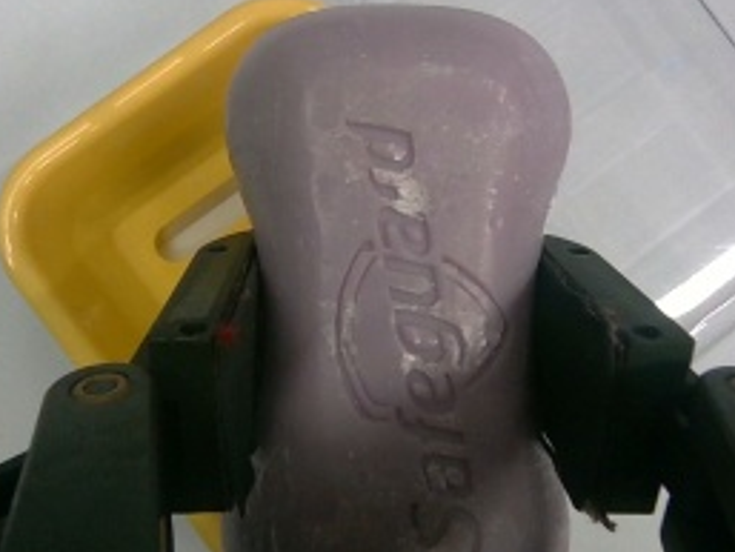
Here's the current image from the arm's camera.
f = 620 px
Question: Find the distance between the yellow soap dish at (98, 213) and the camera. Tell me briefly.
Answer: About 14.9 cm.

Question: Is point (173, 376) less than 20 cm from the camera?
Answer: Yes

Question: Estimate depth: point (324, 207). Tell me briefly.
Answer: Maybe 8.2 cm.

